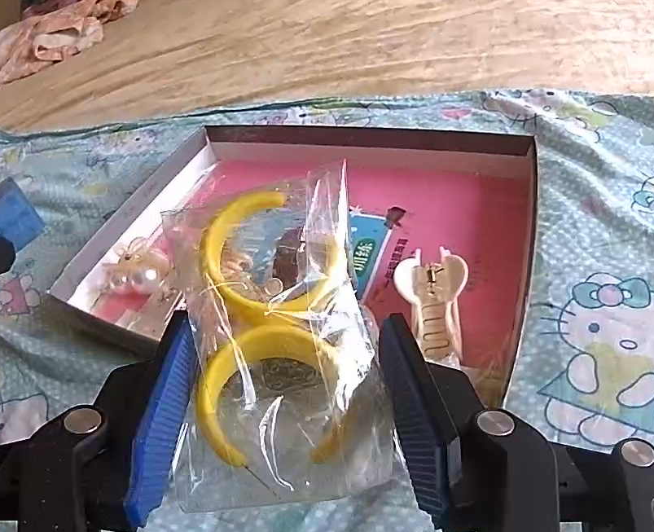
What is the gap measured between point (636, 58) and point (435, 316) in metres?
0.461

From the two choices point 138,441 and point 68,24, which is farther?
point 68,24

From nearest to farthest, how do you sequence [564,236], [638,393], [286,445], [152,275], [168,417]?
[168,417] < [286,445] < [638,393] < [564,236] < [152,275]

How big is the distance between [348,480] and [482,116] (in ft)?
1.287

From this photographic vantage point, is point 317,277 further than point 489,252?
No

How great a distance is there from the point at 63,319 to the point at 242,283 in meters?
0.292

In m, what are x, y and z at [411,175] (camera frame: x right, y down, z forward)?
(0.068, -0.071, 0.390)

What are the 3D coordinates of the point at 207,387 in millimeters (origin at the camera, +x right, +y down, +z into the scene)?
(-28, 29, 113)

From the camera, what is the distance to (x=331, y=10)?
0.730 metres

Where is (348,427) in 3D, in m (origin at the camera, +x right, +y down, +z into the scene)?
(0.005, 0.038, 0.113)

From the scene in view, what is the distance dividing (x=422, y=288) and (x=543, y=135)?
0.220 m

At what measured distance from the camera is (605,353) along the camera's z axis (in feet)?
0.802

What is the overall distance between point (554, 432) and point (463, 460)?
183mm

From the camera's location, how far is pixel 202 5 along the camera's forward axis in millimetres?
946

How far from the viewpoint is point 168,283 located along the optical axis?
337 mm

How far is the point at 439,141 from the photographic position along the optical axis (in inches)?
14.75

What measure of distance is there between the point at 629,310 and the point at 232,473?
24.9 centimetres

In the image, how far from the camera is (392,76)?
52.8 centimetres

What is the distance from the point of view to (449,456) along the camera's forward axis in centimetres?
7.6

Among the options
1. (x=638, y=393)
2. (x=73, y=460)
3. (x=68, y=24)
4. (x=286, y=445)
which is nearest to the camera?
(x=73, y=460)

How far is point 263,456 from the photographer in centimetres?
11.1

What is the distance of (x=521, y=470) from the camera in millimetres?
67

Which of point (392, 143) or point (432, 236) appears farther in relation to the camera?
point (392, 143)
